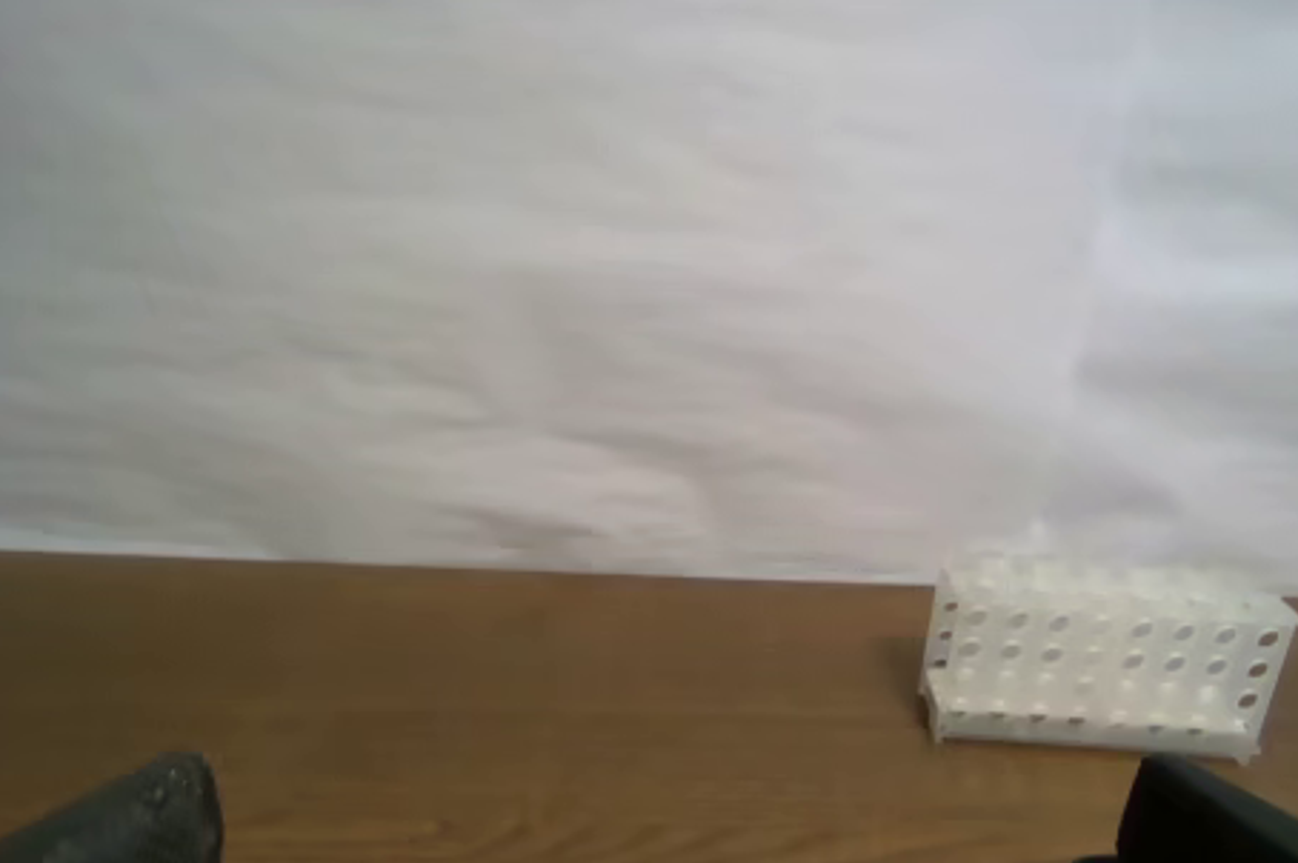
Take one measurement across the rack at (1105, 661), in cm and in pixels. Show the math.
Real size ≈ 10.2 cm
Edge pixels: (1104, 748), (1118, 566)
Apparent size = √((1118 - 1104)² + (748 - 566)²) = 183 px
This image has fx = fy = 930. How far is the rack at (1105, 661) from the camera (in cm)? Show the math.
Depth = focal length · real size / apparent size = 930 · 10.2 / 183 = 51.8 cm
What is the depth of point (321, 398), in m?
0.63
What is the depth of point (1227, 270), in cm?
61.1
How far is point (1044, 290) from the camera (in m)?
0.61
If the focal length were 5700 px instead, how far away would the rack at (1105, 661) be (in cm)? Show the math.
Depth = focal length · real size / apparent size = 5700 · 10.2 / 183 = 317.7 cm
